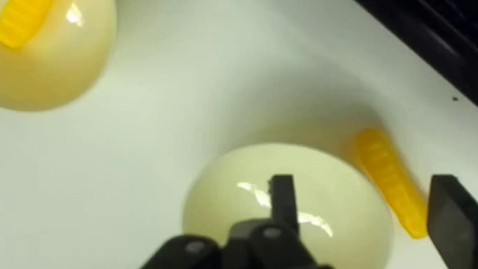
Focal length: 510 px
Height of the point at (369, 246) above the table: 0.8 inches.
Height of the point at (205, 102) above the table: 0.0 inches.
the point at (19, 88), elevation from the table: 1.1 inches.
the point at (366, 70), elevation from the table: 0.0 inches.
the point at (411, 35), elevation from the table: 1.2 inches.
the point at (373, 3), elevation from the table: 1.2 inches.
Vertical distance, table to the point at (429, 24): 1.2 inches.
